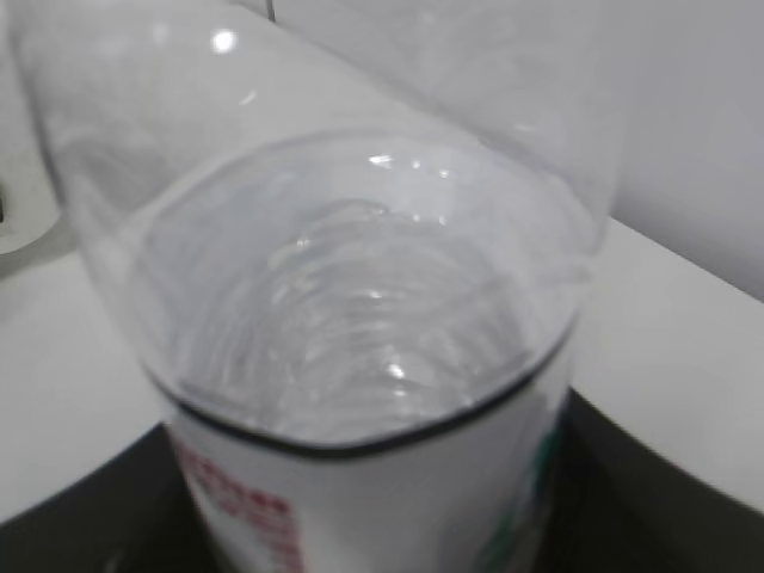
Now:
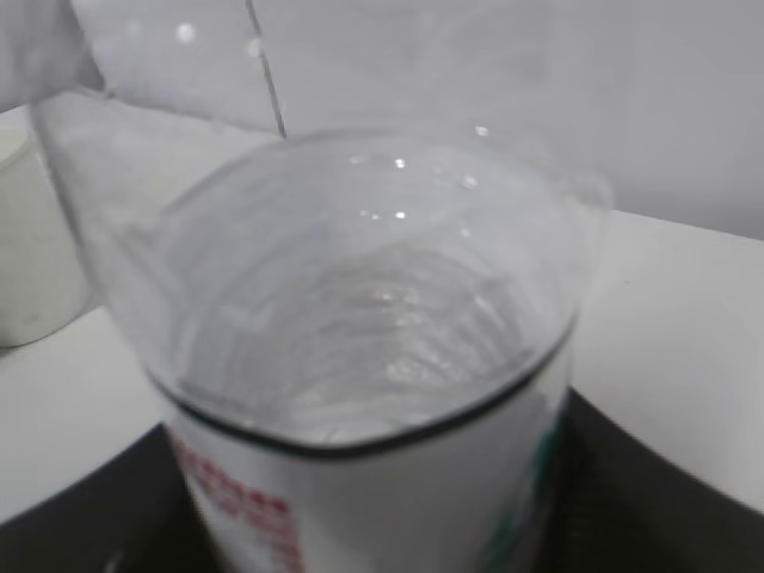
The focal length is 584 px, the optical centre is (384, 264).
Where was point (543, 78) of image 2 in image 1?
[552, 87]
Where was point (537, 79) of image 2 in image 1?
[546, 86]
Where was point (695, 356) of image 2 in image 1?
[618, 403]
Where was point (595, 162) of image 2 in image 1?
[577, 172]
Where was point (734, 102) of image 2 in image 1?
[715, 169]
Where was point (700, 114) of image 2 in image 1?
[683, 166]
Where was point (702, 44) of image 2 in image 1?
[706, 114]
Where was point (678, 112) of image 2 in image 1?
[664, 159]
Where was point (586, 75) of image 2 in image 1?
[593, 99]
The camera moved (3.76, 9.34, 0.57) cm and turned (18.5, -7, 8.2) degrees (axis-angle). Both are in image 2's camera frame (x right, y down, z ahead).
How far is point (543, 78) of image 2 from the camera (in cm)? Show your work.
In image 1: (552, 87)
Lens distortion: small
Corrected for the turn = (552, 87) rotated by (-18.5, 7, -8.2) degrees = (608, 250)
Parallax in y = 250 - 78 = 172 px
Pixels from centre = 250 - 264 = -14 px
Depth = (focal length * move down - pixels from centre * move ahead) / parallax = (584 * 9.34 - (-14) * 0.57) / 172 = (5454.56 - (-7.98)) / 172 = 5462.54 / 172 = 31.8 cm
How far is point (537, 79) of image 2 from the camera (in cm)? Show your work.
In image 1: (546, 86)
Lens distortion: small
Corrected for the turn = (546, 86) rotated by (-18.5, 7, -8.2) degrees = (602, 251)
Parallax in y = 251 - 79 = 172 px
Pixels from centre = 251 - 264 = -13 px
Depth = (focal length * move down - pixels from centre * move ahead) / parallax = (584 * 9.34 - (-13) * 0.57) / 172 = (5454.56 - (-7.41)) / 172 = 5461.97 / 172 = 31.8 cm
